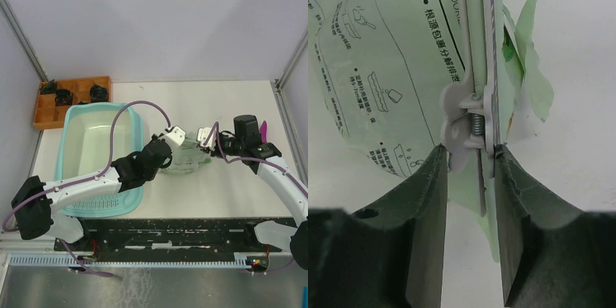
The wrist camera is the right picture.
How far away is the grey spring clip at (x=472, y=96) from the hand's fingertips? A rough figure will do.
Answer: 27 mm.
